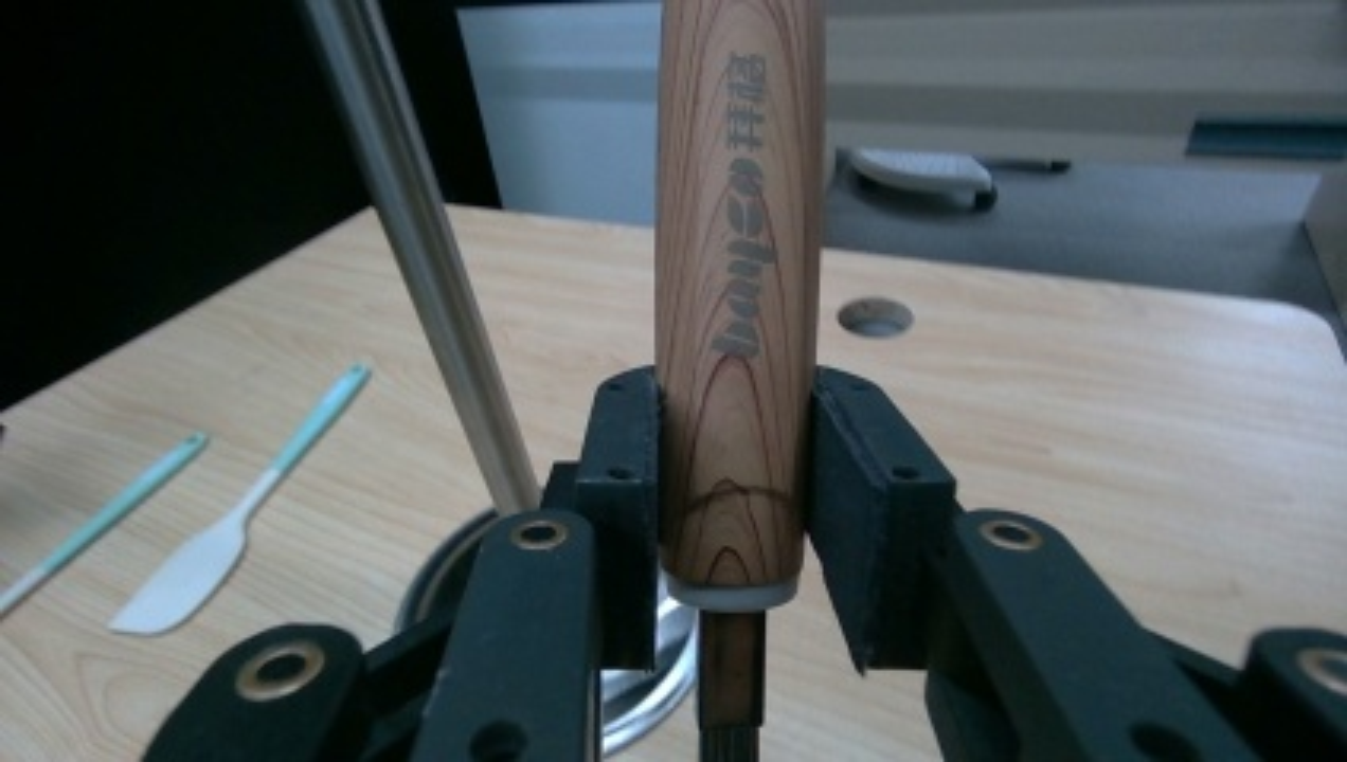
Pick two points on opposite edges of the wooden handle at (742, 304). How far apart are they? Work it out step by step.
True span: about 2.2 cm
Endpoints: (659, 304), (814, 304)
Span in pixels = 814 - 659 = 155 px
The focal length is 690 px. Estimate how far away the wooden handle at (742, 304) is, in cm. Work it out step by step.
Distance = focal length * true span / span in pixels = 690 * 2.2 / 155 = 9.8 cm
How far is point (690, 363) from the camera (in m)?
0.096
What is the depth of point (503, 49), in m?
1.654
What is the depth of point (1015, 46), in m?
1.205
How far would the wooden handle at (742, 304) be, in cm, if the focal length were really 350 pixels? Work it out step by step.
Distance = focal length * true span / span in pixels = 350 * 2.2 / 155 = 5.0 cm
